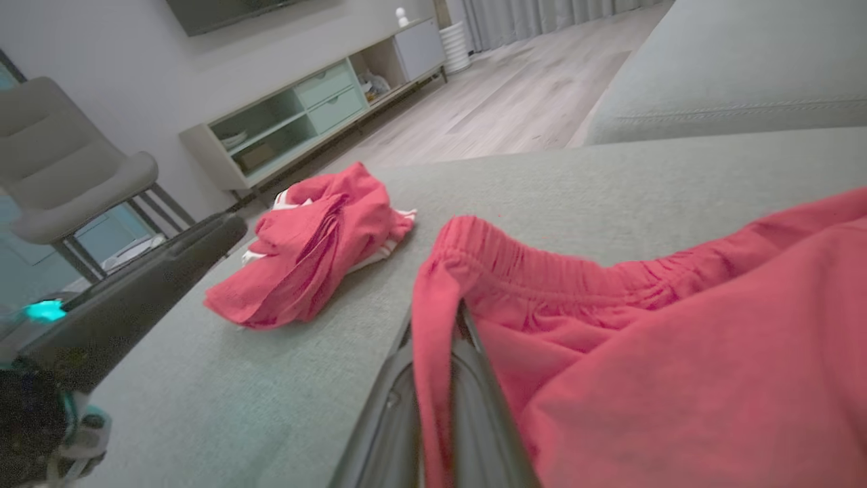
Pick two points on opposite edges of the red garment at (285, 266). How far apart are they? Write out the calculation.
Real span ≈ 16.7 cm
Opposite edges: (226, 318), (381, 183)
Apparent span = √((381 - 226)² + (318 - 183)²) = 206 px
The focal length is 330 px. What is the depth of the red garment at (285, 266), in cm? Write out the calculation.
Distance = focal length · real span / apparent span = 330 · 16.7 / 206 = 26.8 cm
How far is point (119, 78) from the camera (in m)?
1.518
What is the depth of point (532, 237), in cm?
22.4
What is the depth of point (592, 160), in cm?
28.5
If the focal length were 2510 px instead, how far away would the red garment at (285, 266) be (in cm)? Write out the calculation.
Distance = focal length · real span / apparent span = 2510 · 16.7 / 206 = 203.5 cm
